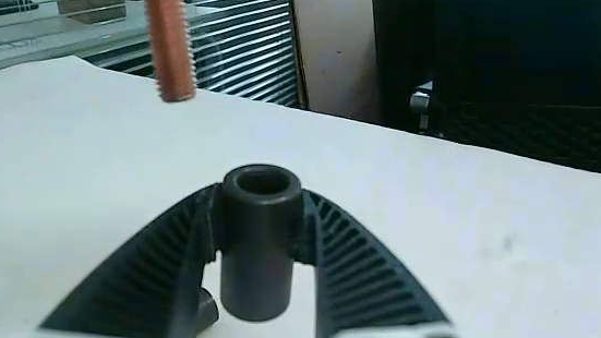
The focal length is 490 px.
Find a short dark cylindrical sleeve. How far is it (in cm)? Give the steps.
Location: (259, 250)
Opposite edges: (261, 165), (261, 321)
Size in pixels = 321 - 165 = 156 px
True size ≈ 4.1 cm
Distance = focal length × true size / size in pixels = 490 × 4.1 / 156 = 12.9 cm
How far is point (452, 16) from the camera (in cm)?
71.5
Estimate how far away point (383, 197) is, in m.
0.35
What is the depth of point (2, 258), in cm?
28.8
